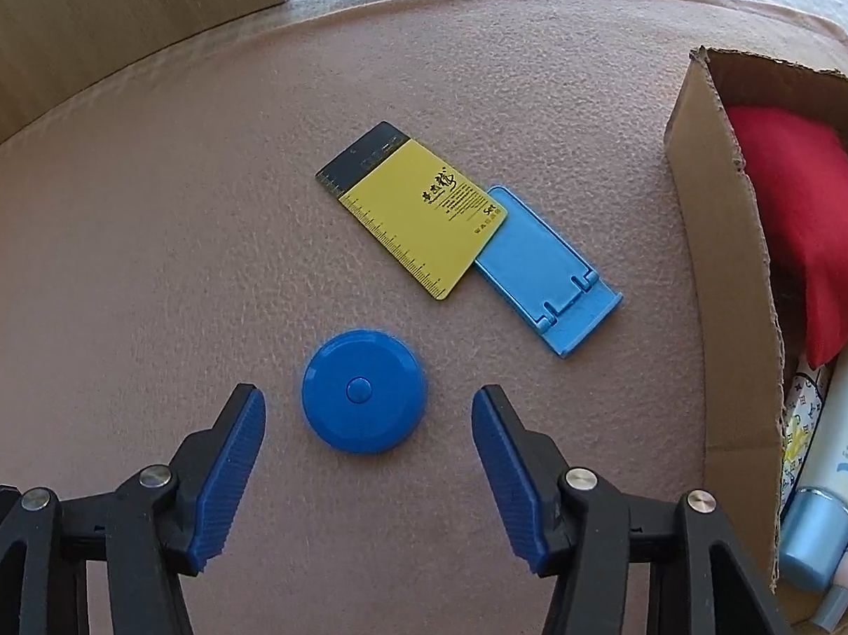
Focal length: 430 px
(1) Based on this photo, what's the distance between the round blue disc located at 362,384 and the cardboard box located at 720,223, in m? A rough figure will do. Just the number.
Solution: 0.15
